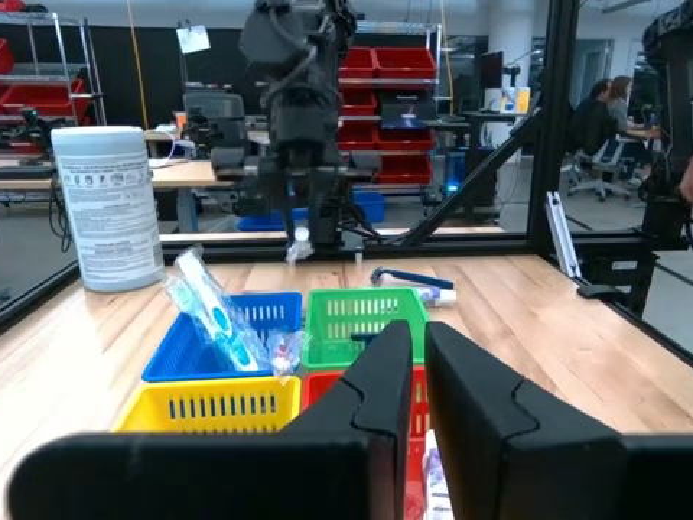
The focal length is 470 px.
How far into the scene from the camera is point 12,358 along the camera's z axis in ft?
1.60

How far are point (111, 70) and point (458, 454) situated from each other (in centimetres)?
455.9

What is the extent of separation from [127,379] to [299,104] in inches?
12.31

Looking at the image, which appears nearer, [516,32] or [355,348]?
[355,348]

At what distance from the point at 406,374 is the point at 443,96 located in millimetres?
4223

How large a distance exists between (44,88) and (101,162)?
3.85m

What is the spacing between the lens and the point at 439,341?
92 millimetres

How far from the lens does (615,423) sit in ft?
1.18

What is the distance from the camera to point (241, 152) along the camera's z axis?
1.631ft

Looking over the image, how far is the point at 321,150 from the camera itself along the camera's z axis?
0.50m

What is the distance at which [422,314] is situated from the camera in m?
0.44

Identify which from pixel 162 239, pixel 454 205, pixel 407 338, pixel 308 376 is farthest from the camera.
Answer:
pixel 162 239

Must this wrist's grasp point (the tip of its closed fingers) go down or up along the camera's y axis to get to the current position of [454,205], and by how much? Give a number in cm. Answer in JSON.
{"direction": "up", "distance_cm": 10.9}

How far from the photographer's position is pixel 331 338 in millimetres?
495

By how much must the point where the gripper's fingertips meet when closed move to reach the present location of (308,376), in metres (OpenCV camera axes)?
(-0.044, 0.063, 0.228)

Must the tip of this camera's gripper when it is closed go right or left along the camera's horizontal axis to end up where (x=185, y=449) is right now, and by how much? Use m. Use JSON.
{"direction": "left", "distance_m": 0.029}

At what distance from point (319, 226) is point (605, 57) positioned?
440.7 centimetres

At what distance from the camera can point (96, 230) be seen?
2.037 feet

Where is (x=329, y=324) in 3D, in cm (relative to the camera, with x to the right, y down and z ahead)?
(-1.7, 6.8, 49.5)

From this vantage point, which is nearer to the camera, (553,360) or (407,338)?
(407,338)

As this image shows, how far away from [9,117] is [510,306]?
14.144 feet

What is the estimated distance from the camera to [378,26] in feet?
12.81

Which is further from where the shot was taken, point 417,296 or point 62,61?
point 62,61

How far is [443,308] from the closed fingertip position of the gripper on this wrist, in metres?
0.48

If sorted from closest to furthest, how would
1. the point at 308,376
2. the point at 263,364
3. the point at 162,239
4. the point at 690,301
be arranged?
the point at 308,376
the point at 263,364
the point at 162,239
the point at 690,301

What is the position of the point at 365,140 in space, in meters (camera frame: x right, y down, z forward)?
(0.170, -1.005, 3.957)

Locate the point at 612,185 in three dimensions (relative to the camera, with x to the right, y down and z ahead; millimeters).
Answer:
(2373, -664, 4007)
